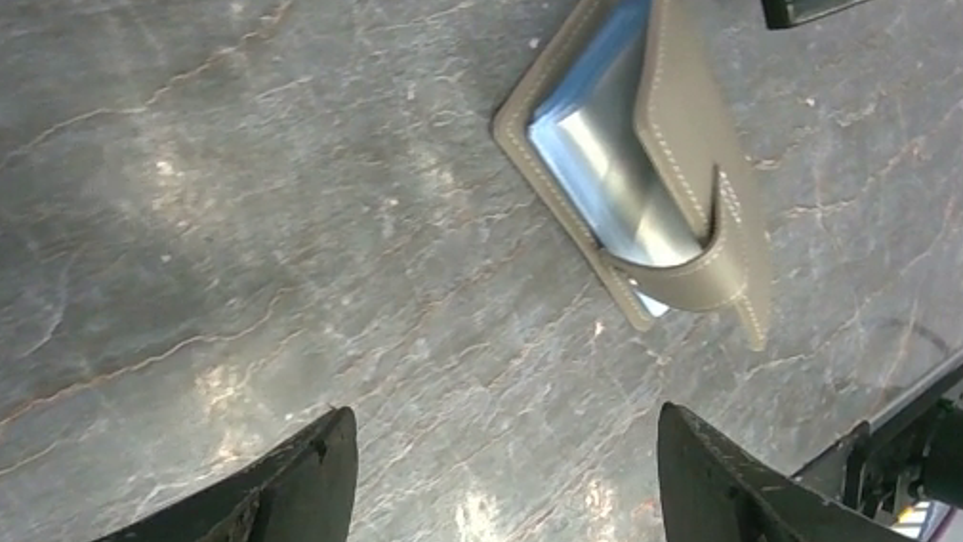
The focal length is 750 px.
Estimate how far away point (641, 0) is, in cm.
21.6
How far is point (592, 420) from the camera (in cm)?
26.9
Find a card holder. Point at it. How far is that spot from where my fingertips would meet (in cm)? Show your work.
Where the fingertips would meet: pixel (504, 427), depth ≈ 14.9 cm
Card holder: pixel (603, 121), depth ≈ 20.8 cm
Forward = object depth - fingertip depth = 20.8 - 14.9 = 5.9 cm
Right of the fingertips ≈ 2.7 cm
Down from the fingertips ≈ -7.7 cm
Total distance = √(forward² + right² + down²) = √(5.9² + 2.7² + (-7.7)²) = 10.1 cm
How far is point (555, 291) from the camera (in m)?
0.242
